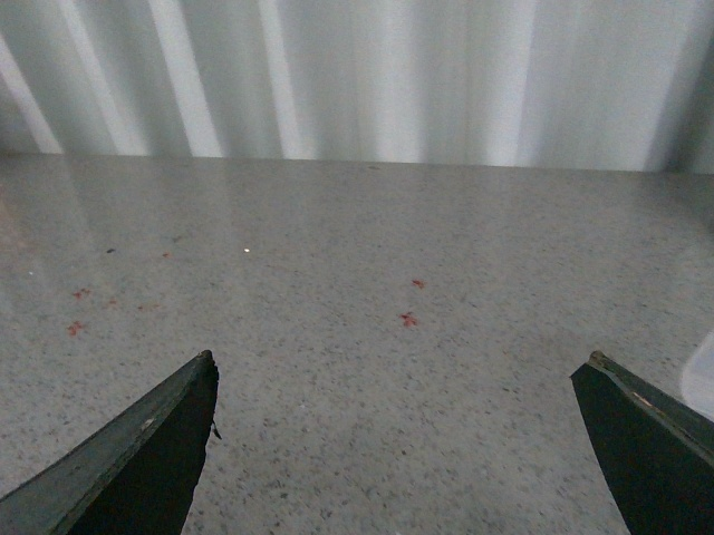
point (174, 50) depth (from camera): 24.3 inches.
point (395, 340) depth (from camera): 12.2 inches.
point (57, 480) depth (from camera): 2.5 inches.
point (208, 204) depth (from camera): 22.5 inches.
